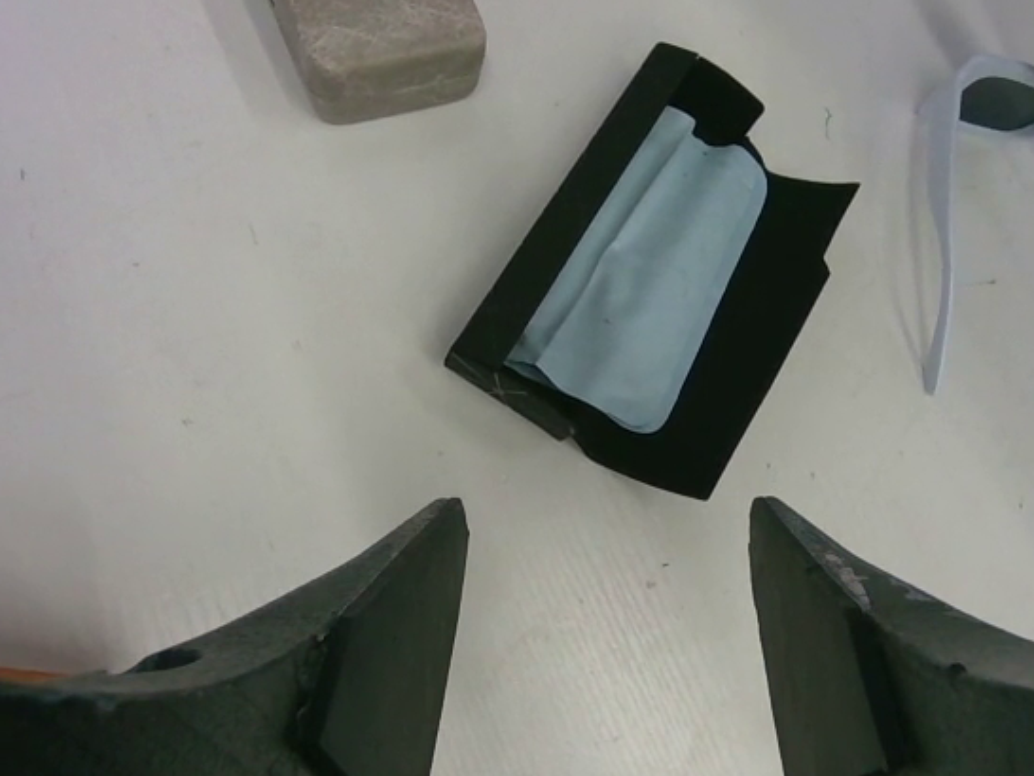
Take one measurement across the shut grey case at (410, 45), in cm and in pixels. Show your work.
Physical size ≈ 6.9 cm
Edges: (286, 45), (485, 45)
Size in pixels = 485 - 286 = 199 px
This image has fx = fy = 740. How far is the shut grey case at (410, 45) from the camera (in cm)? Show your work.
Depth = focal length × physical size / size in pixels = 740 × 6.9 / 199 = 25.7 cm
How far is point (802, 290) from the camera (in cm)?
28.8
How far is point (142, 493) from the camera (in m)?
0.23
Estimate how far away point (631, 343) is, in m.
0.28
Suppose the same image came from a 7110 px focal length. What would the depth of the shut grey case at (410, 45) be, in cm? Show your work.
Depth = focal length × physical size / size in pixels = 7110 × 6.9 / 199 = 246.5 cm
